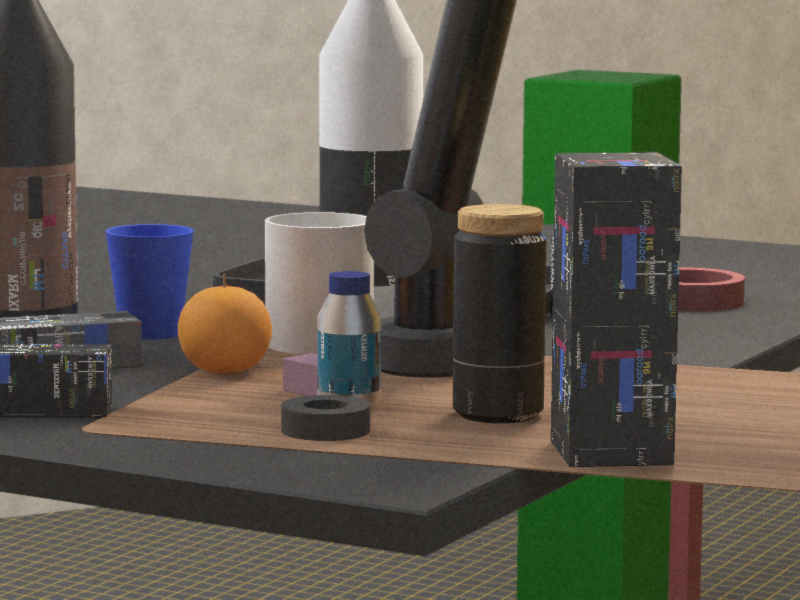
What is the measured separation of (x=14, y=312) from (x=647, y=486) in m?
1.81

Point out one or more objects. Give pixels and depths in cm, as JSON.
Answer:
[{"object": "jar", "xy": [499, 313], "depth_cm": 180.8}, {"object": "cup", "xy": [151, 274], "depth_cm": 212.0}]

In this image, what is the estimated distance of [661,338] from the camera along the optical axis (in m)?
1.69

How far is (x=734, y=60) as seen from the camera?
5486 mm

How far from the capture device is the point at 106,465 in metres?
1.70

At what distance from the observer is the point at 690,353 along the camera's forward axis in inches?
82.38

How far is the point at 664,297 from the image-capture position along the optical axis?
1.69 m

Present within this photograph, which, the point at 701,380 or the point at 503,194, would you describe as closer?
the point at 701,380

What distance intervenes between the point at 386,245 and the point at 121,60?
2946 mm

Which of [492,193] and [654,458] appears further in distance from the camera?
[492,193]

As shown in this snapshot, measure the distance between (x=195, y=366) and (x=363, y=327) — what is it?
0.757 feet

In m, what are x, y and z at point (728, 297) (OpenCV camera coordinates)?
(0.294, -0.002, 2.290)

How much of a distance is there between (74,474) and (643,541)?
6.857 ft

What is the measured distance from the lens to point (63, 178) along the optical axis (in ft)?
6.71

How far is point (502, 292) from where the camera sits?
71.07 inches

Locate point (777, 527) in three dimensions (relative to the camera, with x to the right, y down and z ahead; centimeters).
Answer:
(71.6, 43.2, 485.9)

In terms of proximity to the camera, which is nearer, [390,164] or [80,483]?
[80,483]

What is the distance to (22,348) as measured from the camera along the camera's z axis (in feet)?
6.07
